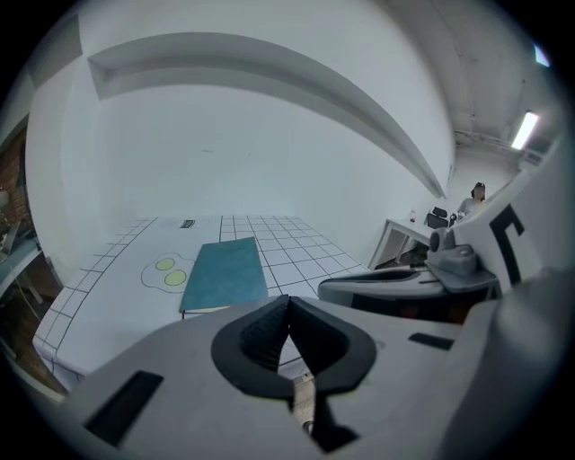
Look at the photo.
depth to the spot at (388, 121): 63.6 cm.
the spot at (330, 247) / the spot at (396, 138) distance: 118.3 cm.
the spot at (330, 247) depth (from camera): 46.6 cm.
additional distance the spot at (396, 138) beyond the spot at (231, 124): 37.2 cm.
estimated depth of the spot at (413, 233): 102.8 cm.
